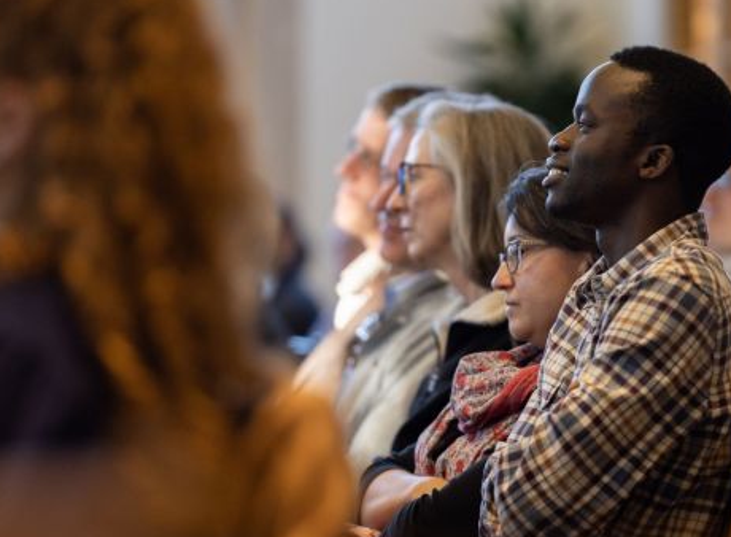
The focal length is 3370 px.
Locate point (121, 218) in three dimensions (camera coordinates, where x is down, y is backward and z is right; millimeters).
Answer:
(-39, -2625, -190)

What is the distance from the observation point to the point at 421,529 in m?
5.27

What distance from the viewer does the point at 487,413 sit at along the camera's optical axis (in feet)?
17.8

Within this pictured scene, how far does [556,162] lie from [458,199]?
1.53 meters

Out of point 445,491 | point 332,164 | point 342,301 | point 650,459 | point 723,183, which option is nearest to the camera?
point 650,459

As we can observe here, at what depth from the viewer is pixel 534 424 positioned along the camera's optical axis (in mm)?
4458

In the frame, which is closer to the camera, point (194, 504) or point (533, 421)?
point (194, 504)

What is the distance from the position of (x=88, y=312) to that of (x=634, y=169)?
2253mm

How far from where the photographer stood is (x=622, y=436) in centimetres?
431

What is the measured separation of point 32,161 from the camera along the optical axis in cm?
269

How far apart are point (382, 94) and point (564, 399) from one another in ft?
13.2

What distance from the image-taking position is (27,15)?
266 cm

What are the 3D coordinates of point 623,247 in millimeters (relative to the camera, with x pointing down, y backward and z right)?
(-30, -4769, 366)

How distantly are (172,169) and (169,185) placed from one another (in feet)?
0.04

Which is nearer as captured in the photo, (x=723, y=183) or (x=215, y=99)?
(x=215, y=99)

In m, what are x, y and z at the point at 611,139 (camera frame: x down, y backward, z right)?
(-0.18, -4.76, 0.35)

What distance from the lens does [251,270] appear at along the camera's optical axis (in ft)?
9.20

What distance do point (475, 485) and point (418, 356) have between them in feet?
5.41

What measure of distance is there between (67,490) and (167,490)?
0.09 m

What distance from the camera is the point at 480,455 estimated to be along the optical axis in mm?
5424

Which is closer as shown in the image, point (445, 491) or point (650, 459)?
point (650, 459)

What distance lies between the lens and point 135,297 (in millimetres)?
2636

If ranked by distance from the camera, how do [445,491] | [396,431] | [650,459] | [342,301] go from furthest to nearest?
[342,301], [396,431], [445,491], [650,459]
